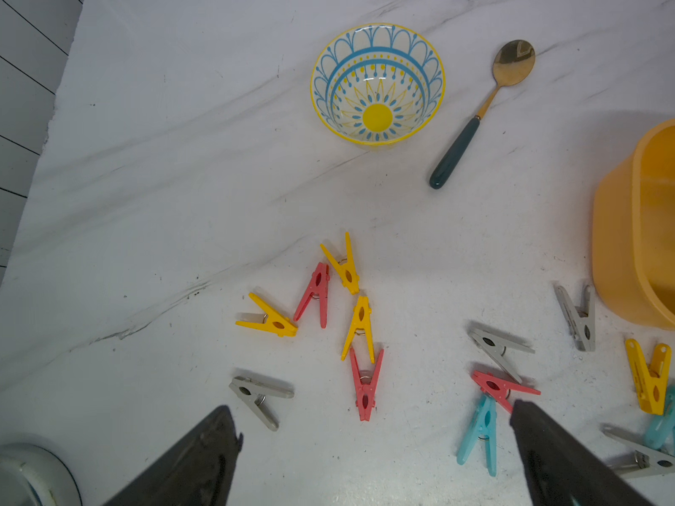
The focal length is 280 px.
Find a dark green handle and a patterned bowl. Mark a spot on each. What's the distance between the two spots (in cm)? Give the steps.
Dark green handle: pixel (455, 152), depth ≈ 28.2 cm
Patterned bowl: pixel (376, 78), depth ≈ 29.5 cm
Gap across the image ≈ 10.9 cm
Depth gap = 29.5 - 28.2 = 1.3 cm
Distance = √(gap across the image² + depth gap²) = √(10.9² + 1.3²) = 11.0 cm
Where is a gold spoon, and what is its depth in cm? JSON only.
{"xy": [514, 60], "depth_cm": 29.7}
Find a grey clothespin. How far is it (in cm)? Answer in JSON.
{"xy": [253, 392], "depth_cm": 24.4}
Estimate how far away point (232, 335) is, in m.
0.263
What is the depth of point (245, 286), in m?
0.272
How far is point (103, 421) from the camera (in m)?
0.253
